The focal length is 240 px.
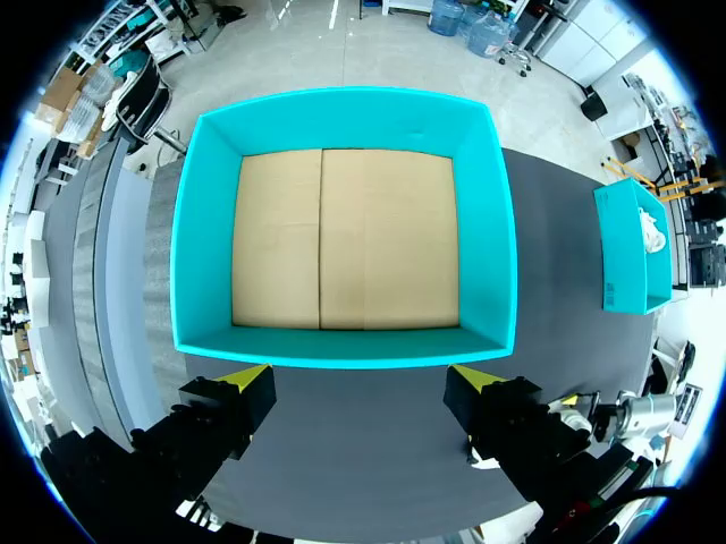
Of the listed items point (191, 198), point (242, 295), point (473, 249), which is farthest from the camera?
point (242, 295)

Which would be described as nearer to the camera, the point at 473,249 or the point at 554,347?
the point at 473,249

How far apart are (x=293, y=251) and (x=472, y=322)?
27.5cm

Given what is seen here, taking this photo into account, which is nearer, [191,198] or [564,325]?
[191,198]

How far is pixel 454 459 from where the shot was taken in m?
0.35

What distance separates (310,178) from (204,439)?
35.6cm

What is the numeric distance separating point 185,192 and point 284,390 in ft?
1.06

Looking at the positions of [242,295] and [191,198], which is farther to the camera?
[242,295]

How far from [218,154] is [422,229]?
1.065 feet

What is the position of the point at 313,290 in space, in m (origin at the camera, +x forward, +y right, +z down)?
(0.340, -0.069, 0.018)

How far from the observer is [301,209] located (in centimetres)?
34.1

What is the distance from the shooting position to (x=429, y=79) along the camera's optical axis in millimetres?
1074

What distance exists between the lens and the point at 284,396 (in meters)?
0.34

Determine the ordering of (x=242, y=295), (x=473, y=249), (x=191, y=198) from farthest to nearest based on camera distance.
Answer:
1. (x=242, y=295)
2. (x=473, y=249)
3. (x=191, y=198)

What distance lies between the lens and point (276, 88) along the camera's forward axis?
1.02m

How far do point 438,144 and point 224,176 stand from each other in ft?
1.08

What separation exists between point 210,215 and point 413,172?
0.31m

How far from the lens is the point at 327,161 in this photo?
0.34 meters

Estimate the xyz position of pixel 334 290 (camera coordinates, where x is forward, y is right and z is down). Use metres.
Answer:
(0.343, -0.039, 0.018)

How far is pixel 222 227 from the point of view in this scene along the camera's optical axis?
0.31 metres

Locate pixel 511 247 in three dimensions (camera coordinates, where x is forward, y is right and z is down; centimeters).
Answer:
(21.1, 15.3, -3.1)

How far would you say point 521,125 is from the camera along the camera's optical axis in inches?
40.97

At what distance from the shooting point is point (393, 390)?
34.6 centimetres
